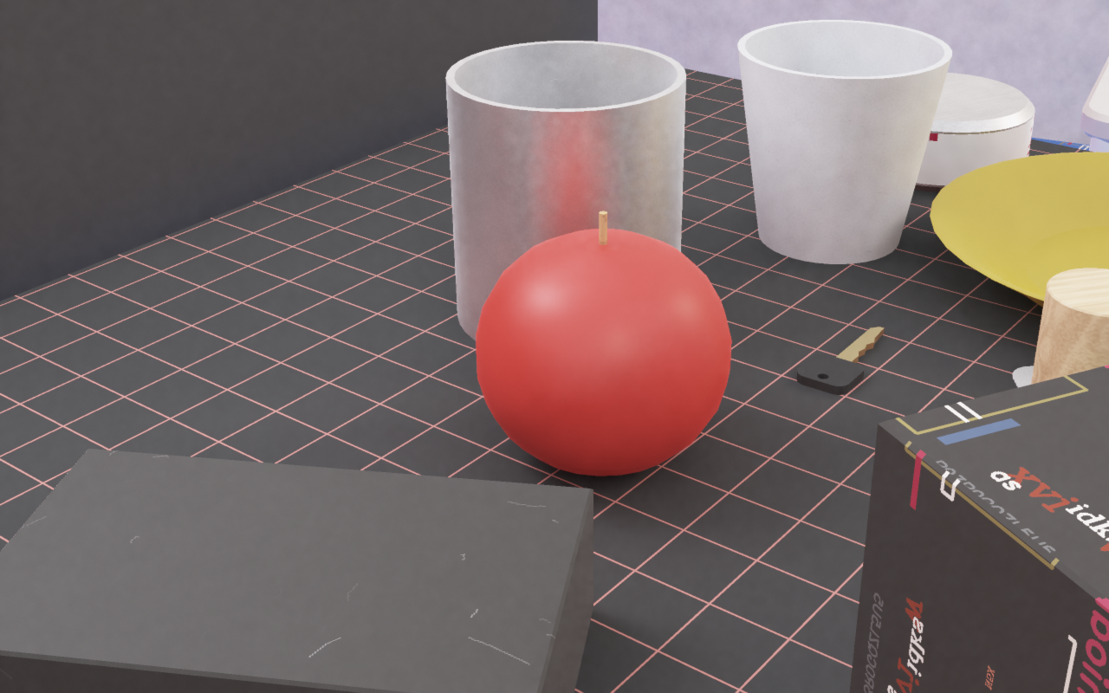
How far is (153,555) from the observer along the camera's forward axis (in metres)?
0.36

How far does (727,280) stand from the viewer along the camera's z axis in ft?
1.95

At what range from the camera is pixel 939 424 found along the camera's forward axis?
25.5 centimetres

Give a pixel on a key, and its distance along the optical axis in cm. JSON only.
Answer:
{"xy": [839, 367], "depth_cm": 51.9}

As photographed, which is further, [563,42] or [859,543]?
[563,42]

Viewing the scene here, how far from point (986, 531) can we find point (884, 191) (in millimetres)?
374

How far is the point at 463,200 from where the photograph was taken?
527mm

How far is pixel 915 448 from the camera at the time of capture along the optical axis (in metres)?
0.25

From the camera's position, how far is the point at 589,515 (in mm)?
379

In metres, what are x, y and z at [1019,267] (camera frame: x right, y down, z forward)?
(0.190, -0.032, 0.588)

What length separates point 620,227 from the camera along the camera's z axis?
20.16 inches

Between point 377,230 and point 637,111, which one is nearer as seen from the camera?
point 637,111

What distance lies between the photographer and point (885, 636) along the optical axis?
26.8 cm

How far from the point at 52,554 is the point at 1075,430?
0.802 ft

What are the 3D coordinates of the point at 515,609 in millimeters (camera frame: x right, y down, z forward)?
(-9, 62, 338)

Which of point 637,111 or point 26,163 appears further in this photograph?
point 26,163

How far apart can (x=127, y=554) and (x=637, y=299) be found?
160 millimetres

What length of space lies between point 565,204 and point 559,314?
0.09m
